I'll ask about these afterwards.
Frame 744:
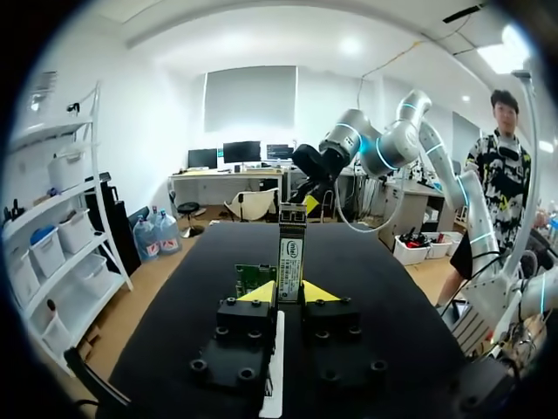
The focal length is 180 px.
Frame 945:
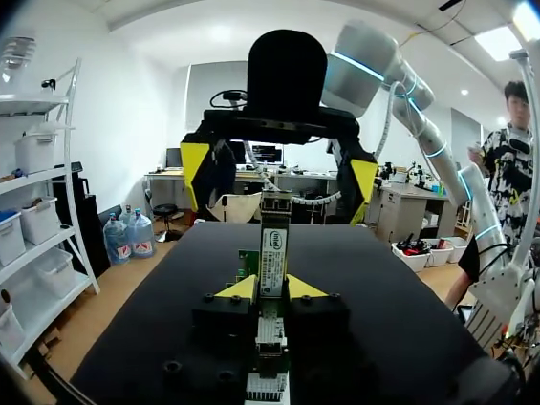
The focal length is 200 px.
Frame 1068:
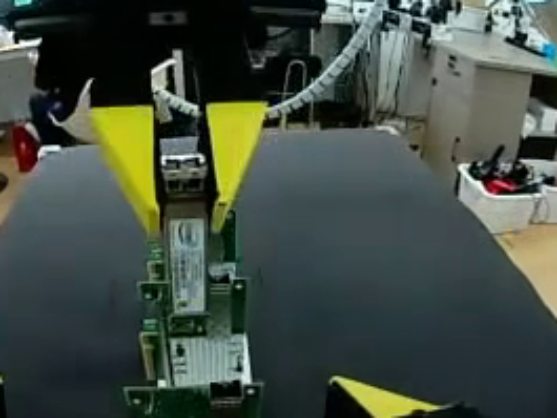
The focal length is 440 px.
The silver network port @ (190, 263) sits 5.4 inches from the camera.
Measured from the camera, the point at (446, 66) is 79.6 inches away.
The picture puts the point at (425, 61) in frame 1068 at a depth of 96.2 inches.
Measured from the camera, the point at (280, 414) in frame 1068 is 13.3 inches away.
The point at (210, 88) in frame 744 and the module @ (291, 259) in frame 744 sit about 143.1 inches from each other.
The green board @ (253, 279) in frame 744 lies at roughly 10.4 inches from the camera.
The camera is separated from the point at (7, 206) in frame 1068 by 77.0 inches.
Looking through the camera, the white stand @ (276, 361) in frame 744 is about 9.1 inches away.
